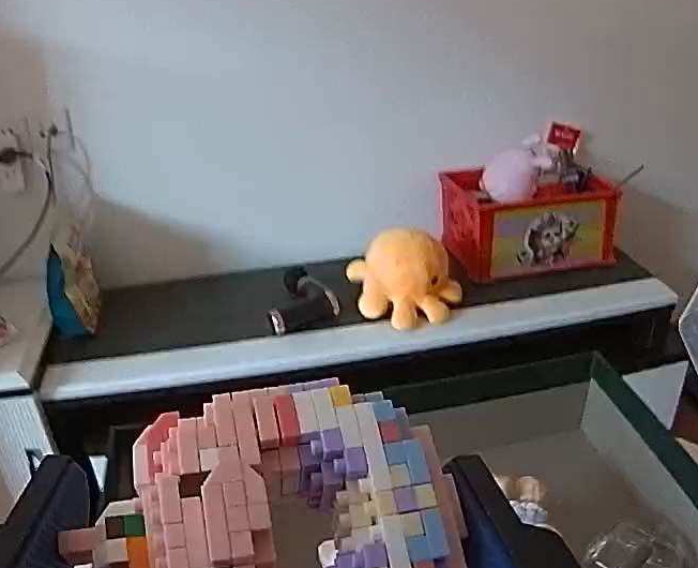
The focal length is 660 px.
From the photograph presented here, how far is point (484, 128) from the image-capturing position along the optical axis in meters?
1.374

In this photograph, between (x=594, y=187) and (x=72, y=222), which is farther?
(x=594, y=187)

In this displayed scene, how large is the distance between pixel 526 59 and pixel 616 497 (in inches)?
46.73

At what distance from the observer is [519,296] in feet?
3.972

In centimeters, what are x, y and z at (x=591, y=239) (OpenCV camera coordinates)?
(49.8, -9.0, 128.4)

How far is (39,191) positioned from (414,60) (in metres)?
0.798

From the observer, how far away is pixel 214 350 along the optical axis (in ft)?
3.553

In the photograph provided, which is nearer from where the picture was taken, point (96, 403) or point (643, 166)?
point (96, 403)

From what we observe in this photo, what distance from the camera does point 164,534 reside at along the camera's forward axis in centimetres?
8.9

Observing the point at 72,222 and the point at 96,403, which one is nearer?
the point at 96,403

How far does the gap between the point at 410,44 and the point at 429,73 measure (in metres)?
0.073

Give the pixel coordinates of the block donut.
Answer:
(274, 544)

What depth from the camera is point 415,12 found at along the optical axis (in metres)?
1.245

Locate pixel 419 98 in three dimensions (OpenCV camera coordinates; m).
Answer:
(0.150, -0.380, 1.317)

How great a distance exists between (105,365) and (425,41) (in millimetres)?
879

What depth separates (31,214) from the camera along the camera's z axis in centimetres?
120.1

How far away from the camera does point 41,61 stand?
1.109m

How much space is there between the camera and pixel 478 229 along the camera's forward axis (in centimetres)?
122.5
